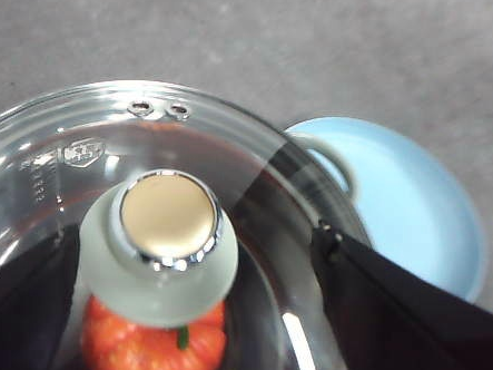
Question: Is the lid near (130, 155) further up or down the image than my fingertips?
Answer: up

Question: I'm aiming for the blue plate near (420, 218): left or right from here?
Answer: right

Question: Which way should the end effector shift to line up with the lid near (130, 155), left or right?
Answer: left

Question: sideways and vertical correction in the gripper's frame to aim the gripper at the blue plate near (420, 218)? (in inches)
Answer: 8.1 in right, 6.4 in down

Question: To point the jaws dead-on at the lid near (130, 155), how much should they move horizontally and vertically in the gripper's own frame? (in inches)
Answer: 1.7 in left, 2.1 in down

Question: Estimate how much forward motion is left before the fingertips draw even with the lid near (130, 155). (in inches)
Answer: 7.2 in

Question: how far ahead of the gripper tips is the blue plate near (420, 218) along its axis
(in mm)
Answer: 297 mm

